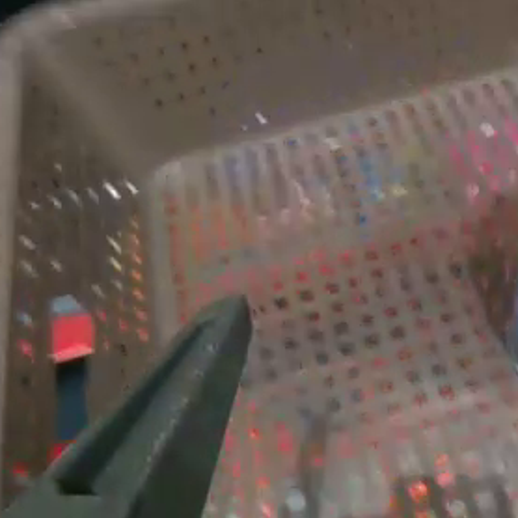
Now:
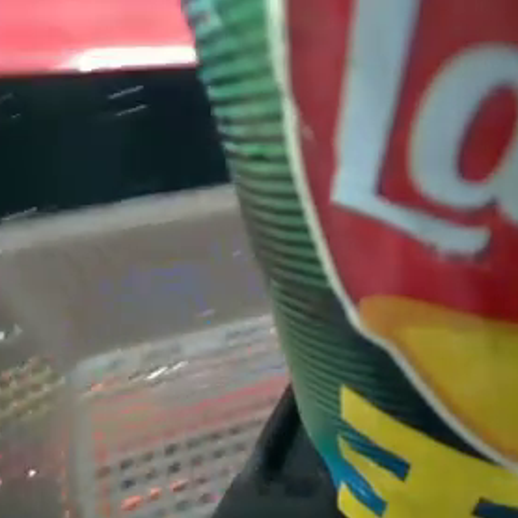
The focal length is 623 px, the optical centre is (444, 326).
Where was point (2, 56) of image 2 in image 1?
out of view
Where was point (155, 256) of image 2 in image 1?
[214, 28]
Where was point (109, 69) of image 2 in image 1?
out of view
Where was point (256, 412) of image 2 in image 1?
[338, 211]
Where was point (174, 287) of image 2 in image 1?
[240, 70]
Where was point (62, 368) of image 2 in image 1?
[135, 166]
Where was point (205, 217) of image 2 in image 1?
out of view
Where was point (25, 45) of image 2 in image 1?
out of view
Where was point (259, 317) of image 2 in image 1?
[341, 109]
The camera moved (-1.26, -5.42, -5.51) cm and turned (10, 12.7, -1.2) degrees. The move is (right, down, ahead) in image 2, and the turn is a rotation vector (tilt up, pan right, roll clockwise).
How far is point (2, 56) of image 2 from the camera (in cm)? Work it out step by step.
Match in image 1: out of view, so can't triangulate
Depth ~ 34.7 cm
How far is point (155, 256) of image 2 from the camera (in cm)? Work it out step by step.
Match in image 1: (214, 28)
Lens distortion: small
Corrected for the turn = (214, 28) rotated by (-10, -12.7, 1.2) degrees = (69, 122)
Shift in y = 122 - 256 = -134 px
Pixels from centre = 122 - 326 = -204 px
Depth = (focal length * move down - pixels from centre * move ahead) / shift = (623 * (-5.42) - (-204) * (-5.51)) / (-134) = (-3376.66 - 1124.04) / (-134) = -4500.7 / (-134) = 33.6 cm
